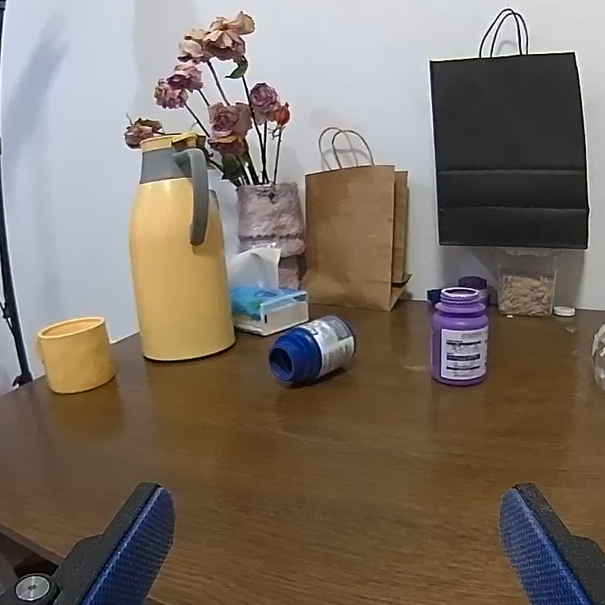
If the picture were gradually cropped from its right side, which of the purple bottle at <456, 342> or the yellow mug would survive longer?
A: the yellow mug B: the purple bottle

A

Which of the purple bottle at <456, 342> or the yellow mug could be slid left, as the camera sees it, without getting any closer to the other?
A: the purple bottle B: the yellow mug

B

